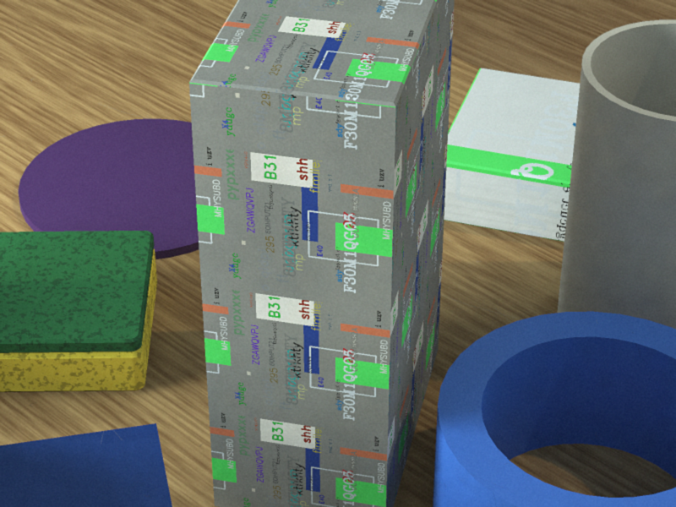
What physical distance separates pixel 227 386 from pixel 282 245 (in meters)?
0.061

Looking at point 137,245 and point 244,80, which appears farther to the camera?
point 137,245

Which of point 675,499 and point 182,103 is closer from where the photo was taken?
point 675,499

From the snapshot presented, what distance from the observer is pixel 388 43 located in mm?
477

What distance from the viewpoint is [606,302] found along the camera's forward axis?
603 millimetres

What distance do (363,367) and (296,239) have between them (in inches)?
1.93

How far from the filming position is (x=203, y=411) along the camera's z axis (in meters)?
0.597

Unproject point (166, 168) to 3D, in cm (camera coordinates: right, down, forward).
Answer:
(-7.4, -3.7, 71.8)

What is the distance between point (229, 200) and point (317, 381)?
0.225ft

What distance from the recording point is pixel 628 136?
56.1cm

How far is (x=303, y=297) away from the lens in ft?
1.628

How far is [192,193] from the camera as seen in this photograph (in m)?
0.703

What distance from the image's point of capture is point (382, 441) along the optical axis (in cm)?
52.3

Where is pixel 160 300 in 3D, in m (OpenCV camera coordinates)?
(-0.069, 0.018, 0.649)

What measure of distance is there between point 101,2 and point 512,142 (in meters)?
0.265

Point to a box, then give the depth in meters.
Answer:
[512,155], 0.680 meters

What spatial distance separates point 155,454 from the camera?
0.505 metres

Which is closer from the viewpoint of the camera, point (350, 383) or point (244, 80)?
point (244, 80)
